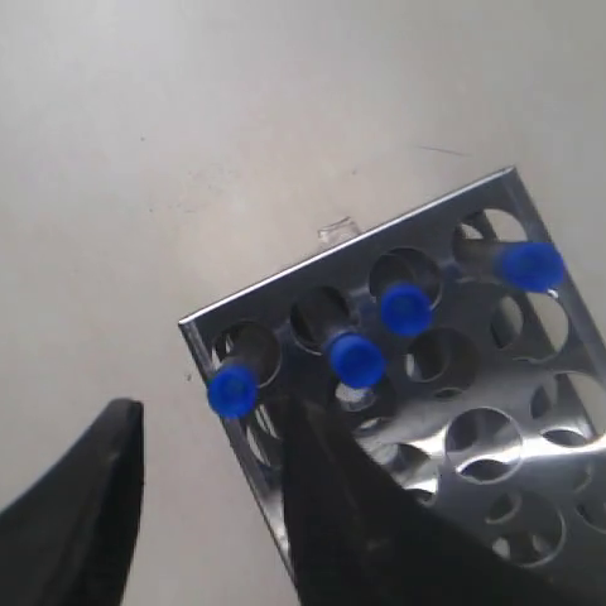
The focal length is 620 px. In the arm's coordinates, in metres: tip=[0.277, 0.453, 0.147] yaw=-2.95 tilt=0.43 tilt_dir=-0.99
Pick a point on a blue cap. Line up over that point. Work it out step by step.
Blue cap: at (532, 265)
Where the gripper would land: (234, 415)
Error right in the image ~ 0.068 m
Error up in the image ~ 0.037 m
Image right, in the arm's axes = (cos(yaw), sin(yaw)) = (cos(-2.95), sin(-2.95)) = (-0.982, -0.190)
Image up, in the arm's axes = (-sin(yaw), cos(yaw)) = (0.190, -0.982)
Move = error right * image right + error up * image up = 0.068 * (-0.982, -0.190) + 0.037 * (0.190, -0.982) = (-0.060, -0.049) m
New position = tip + move = (0.277, 0.453) + (-0.060, -0.049) = (0.217, 0.404) m
Distance to move = sqrt((-0.060)**2 + (-0.049)**2) = 0.077 m
Already lined up (within 0.02 m)? 0.077 >= 0.02, so no
